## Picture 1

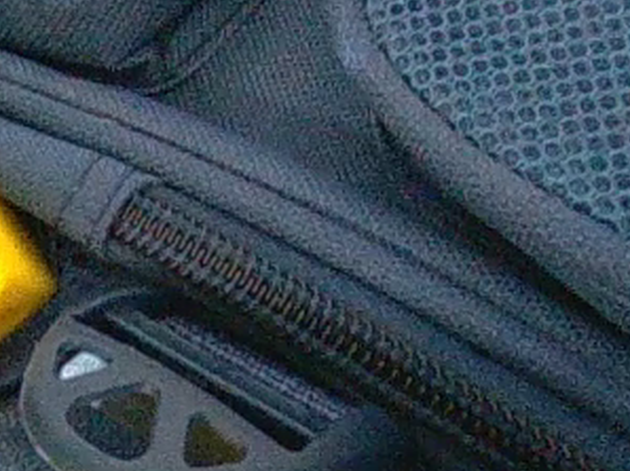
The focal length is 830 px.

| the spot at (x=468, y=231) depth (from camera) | 9.8 cm. |
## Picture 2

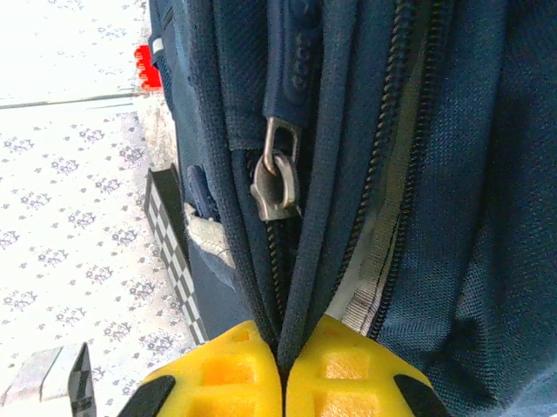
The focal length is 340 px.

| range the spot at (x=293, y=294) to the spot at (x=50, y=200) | 74.2 cm. |
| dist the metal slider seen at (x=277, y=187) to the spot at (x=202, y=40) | 3.1 cm. |
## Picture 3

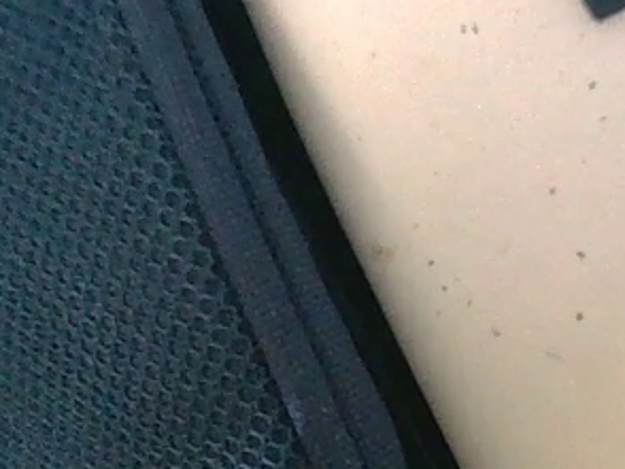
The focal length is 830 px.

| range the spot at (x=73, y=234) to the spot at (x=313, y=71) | 3.4 cm. |
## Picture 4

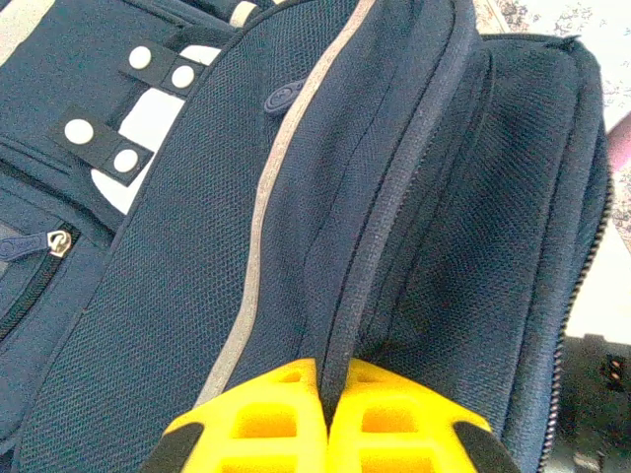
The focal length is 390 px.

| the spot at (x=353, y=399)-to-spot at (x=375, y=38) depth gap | 3.7 cm. |
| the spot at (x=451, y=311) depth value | 9.8 cm. |
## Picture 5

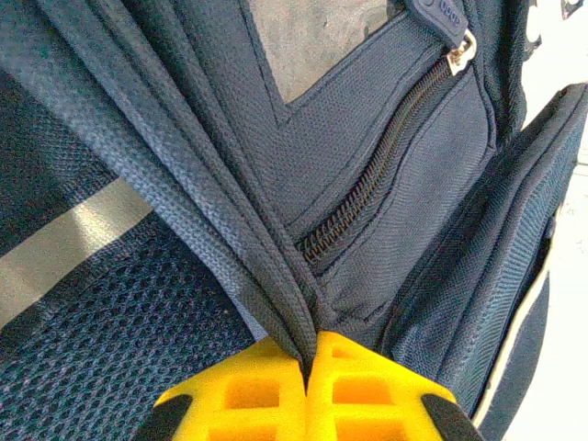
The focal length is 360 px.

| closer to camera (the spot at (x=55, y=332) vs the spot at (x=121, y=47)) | The spot at (x=121, y=47). |
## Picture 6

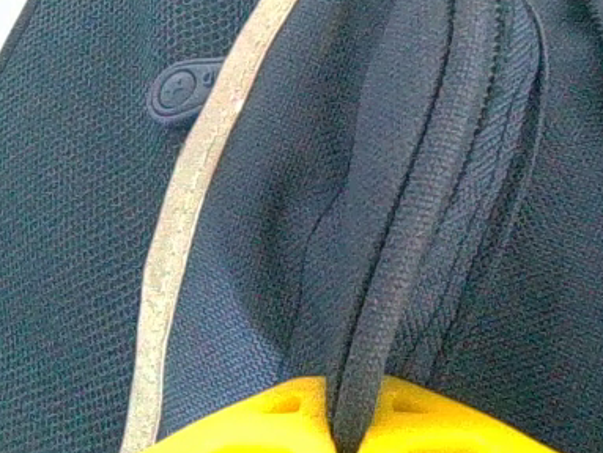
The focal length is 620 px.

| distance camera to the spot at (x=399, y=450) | 7.0 cm. |
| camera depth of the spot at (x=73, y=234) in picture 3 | 9.6 cm. |
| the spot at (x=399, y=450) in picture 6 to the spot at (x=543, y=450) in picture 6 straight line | 1.6 cm. |
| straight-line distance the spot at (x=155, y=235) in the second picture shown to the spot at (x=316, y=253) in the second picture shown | 67.8 cm. |
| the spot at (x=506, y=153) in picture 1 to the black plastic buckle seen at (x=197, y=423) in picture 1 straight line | 4.4 cm. |
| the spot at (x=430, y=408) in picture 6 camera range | 7.9 cm. |
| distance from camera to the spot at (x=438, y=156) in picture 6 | 7.8 cm. |
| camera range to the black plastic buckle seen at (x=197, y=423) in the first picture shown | 7.8 cm. |
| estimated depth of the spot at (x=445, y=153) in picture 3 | 7.6 cm. |
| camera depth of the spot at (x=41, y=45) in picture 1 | 11.4 cm. |
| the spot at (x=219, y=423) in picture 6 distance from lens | 7.7 cm. |
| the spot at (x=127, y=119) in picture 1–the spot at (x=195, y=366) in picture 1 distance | 3.4 cm. |
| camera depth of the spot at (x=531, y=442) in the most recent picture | 7.0 cm. |
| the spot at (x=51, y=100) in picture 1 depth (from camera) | 10.4 cm. |
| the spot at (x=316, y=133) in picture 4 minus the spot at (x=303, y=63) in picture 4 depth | -3.6 cm. |
